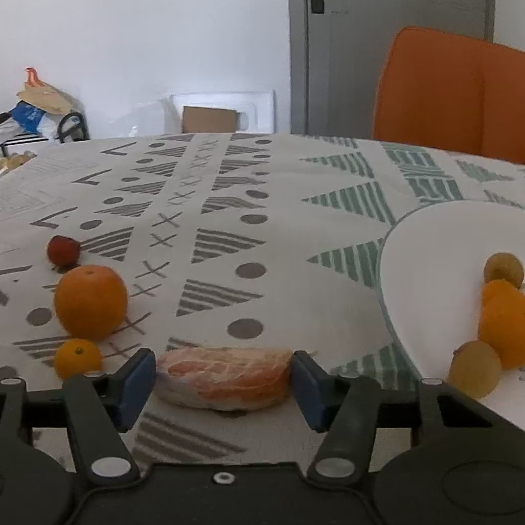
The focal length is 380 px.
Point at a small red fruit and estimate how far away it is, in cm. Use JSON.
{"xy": [64, 251], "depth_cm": 24.2}
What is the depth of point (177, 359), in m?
0.135
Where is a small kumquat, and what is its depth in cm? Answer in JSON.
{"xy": [78, 358], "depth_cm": 16.6}
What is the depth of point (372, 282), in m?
0.213
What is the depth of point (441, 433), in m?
0.062
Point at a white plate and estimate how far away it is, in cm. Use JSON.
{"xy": [443, 235], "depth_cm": 20.5}
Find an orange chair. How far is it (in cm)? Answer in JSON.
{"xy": [479, 103], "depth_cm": 54.6}
